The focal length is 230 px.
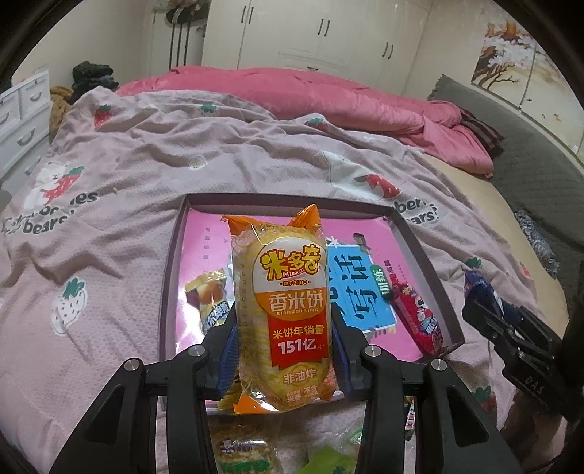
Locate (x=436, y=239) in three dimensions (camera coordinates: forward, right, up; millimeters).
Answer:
(313, 246, 17)

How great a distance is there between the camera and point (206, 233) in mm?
243

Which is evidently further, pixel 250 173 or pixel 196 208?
pixel 250 173

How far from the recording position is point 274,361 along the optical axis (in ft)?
0.28

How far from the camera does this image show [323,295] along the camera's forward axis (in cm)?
9.4

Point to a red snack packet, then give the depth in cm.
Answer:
(416, 317), 20.8 cm

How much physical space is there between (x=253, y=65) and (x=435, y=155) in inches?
81.61

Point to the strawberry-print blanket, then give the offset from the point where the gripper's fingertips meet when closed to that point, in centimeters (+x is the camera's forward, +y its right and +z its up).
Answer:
[109, 189], offset (10.4, -24.9, 11.9)

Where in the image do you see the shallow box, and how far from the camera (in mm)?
(166,292), 167 mm

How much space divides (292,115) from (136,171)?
0.44 meters

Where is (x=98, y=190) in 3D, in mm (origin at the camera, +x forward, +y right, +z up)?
(224, -266, 84)

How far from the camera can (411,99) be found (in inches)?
42.41

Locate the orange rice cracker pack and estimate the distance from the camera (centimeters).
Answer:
(283, 320), 8.8 centimeters

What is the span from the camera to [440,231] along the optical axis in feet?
1.10

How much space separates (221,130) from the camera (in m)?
0.38

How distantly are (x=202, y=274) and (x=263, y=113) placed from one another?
1.608 ft

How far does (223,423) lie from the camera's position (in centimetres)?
12.5

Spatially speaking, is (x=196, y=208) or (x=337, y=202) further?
(x=337, y=202)

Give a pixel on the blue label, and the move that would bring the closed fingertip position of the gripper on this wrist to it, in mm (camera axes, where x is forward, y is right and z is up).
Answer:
(352,288), offset (109, 72, -8)

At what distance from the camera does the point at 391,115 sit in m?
0.68

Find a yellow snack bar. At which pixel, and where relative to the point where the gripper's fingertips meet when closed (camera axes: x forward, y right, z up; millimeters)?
[210, 295], offset (43, -63, -2)

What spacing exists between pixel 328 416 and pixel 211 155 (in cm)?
39.1

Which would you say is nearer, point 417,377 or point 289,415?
point 417,377
